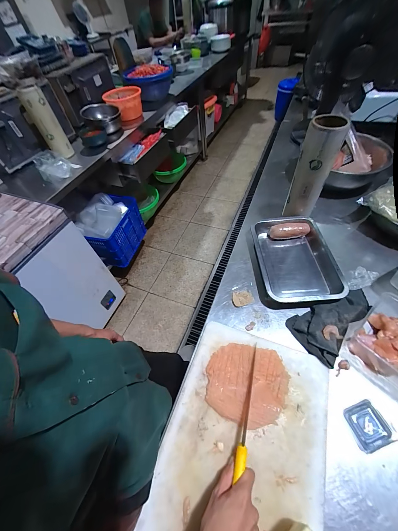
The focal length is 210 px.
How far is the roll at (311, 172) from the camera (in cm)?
64.8
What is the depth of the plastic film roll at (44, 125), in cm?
105.8
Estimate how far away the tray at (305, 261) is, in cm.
64.7
